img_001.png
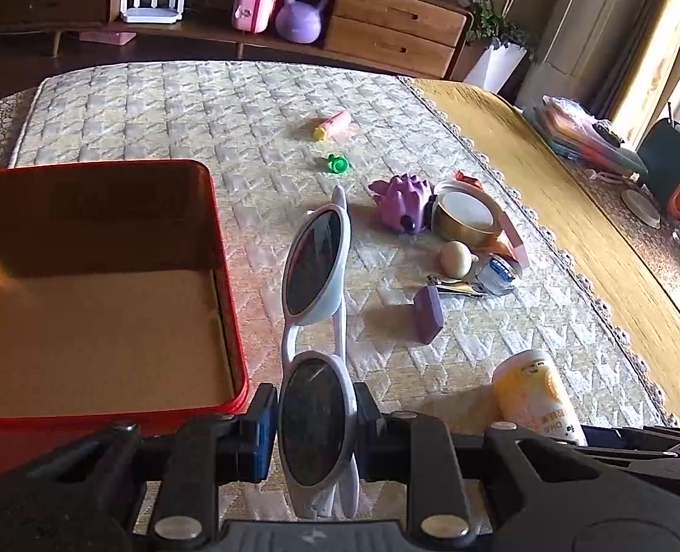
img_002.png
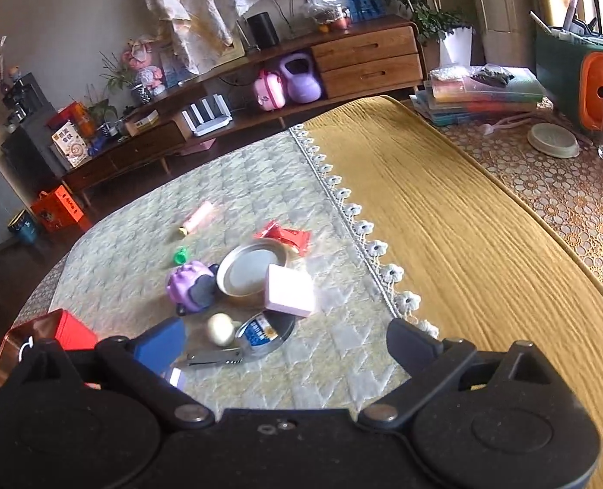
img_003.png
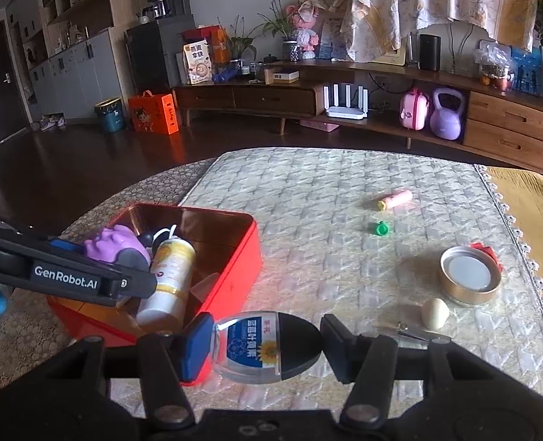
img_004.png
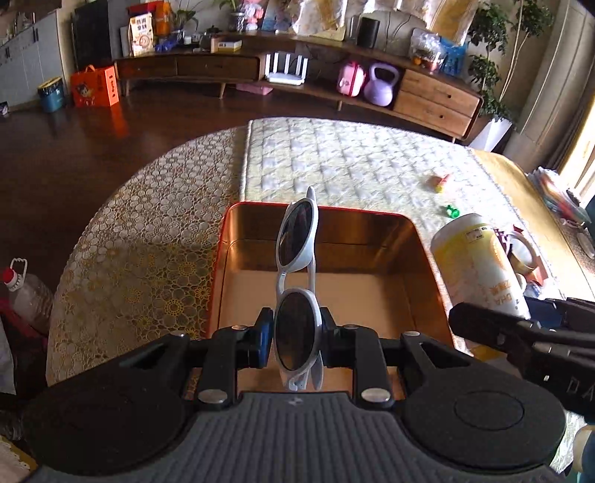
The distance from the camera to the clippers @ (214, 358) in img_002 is 269 mm.
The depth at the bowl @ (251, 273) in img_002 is 311 mm.
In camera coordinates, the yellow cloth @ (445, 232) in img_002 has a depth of 295 mm.
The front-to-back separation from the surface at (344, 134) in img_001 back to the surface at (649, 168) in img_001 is 169 mm.
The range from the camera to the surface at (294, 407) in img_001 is 136 mm.
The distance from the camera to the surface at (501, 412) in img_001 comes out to 287 mm.
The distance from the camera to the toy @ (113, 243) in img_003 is 202 mm.
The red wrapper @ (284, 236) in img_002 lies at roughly 333 mm from the camera.
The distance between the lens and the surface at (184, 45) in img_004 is 1440 mm.
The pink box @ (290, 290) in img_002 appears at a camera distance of 276 mm.
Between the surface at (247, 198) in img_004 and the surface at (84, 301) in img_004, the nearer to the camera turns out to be the surface at (84, 301) in img_004.
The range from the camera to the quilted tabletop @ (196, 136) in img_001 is 414 mm.
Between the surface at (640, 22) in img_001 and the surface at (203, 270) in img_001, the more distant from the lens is the surface at (640, 22) in img_001.
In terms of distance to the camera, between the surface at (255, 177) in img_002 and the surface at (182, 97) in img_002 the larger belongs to the surface at (182, 97) in img_002.
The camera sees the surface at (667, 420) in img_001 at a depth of 321 mm.
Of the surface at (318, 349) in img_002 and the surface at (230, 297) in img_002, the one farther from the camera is the surface at (230, 297) in img_002.
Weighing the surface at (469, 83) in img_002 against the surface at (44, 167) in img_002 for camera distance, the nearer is the surface at (469, 83) in img_002.
